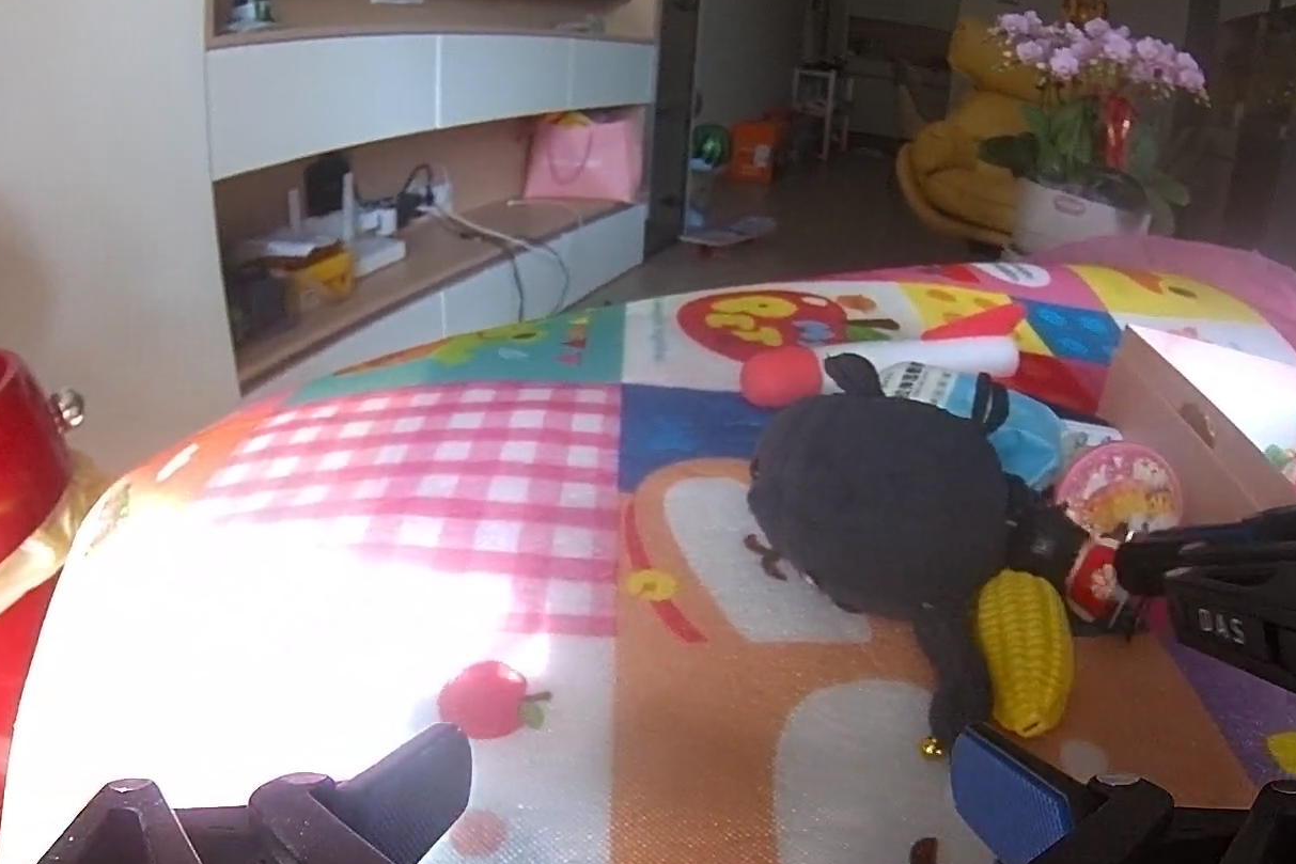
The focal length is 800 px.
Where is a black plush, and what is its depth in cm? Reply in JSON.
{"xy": [879, 496], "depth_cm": 23.6}
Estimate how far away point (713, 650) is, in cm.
24.7
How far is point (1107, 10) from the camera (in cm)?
410.5
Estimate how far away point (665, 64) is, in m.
2.321
